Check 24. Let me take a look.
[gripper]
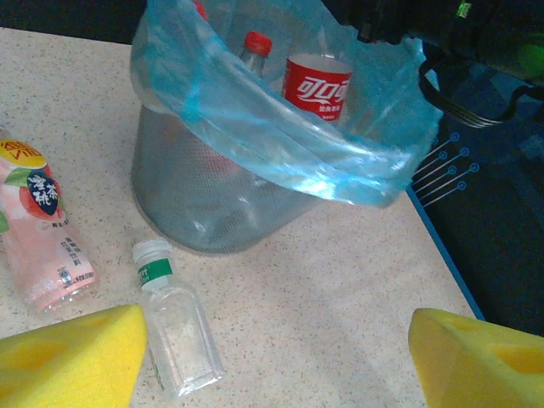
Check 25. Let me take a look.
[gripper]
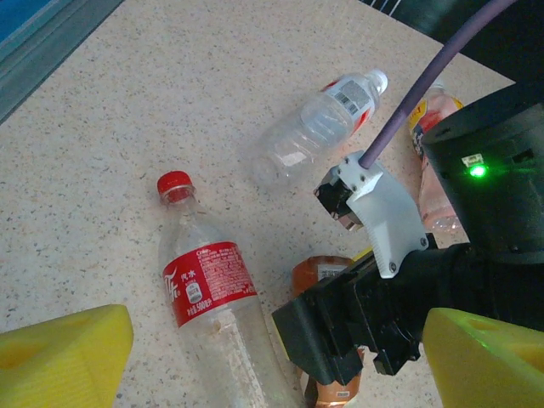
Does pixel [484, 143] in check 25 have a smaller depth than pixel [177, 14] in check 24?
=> Yes.
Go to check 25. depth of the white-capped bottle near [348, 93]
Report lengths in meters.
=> 0.357
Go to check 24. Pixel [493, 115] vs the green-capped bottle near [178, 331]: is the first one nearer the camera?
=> No.
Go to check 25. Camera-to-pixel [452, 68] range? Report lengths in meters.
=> 0.562
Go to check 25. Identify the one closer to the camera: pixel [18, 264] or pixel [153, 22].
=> pixel [18, 264]
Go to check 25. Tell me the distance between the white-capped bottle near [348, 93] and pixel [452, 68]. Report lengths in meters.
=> 0.326
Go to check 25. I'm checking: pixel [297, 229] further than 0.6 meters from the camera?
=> No.
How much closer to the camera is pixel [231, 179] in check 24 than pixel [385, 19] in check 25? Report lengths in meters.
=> 0.277
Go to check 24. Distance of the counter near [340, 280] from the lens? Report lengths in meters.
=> 0.517
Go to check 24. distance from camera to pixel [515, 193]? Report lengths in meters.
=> 0.595
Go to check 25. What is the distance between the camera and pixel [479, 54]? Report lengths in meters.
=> 0.585
